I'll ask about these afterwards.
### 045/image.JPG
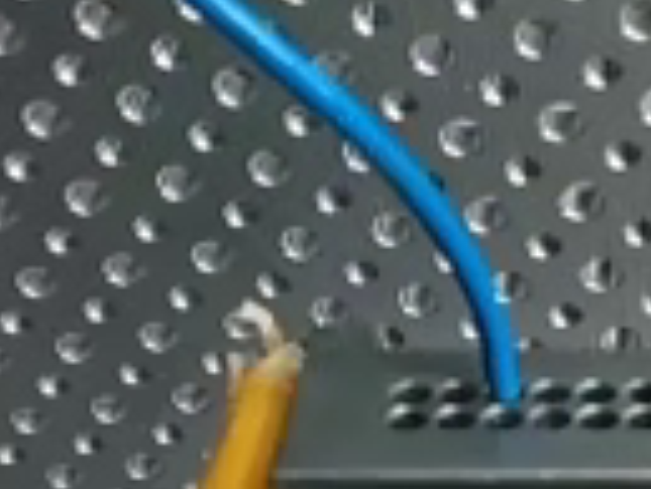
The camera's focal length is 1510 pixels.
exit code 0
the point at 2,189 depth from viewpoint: 32.6 cm
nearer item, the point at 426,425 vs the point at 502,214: the point at 426,425
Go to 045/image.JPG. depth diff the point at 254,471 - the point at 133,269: -21.9 cm
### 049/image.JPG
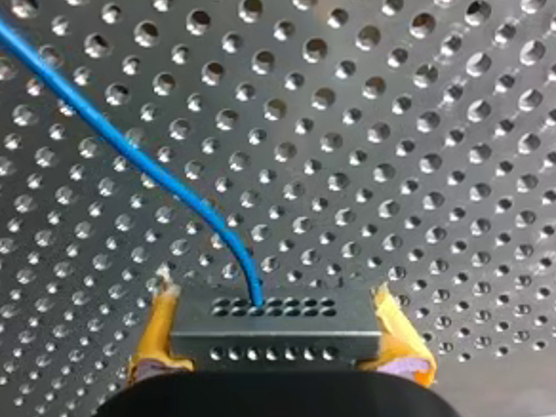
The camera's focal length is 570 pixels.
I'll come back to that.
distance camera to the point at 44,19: 21.5 cm
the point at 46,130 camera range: 24.0 cm
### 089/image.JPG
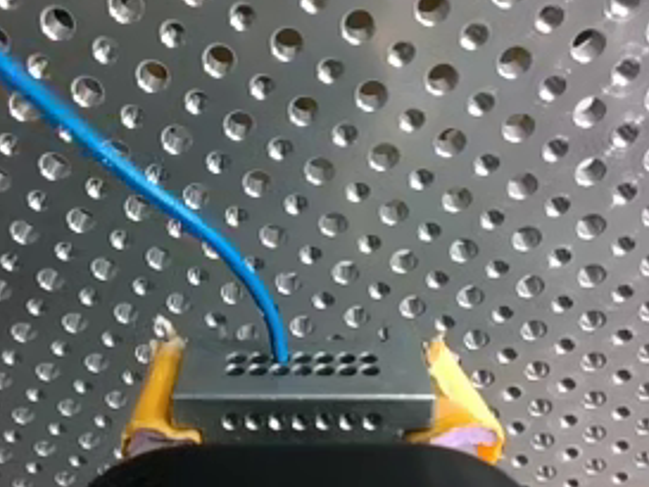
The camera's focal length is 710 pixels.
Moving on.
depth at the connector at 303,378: 11.3 cm
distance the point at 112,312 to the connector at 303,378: 15.9 cm
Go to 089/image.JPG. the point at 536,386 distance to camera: 27.8 cm
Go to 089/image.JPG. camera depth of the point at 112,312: 25.4 cm
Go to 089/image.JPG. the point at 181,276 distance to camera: 24.6 cm
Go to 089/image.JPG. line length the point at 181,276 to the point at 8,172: 6.5 cm
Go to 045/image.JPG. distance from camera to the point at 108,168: 31.8 cm
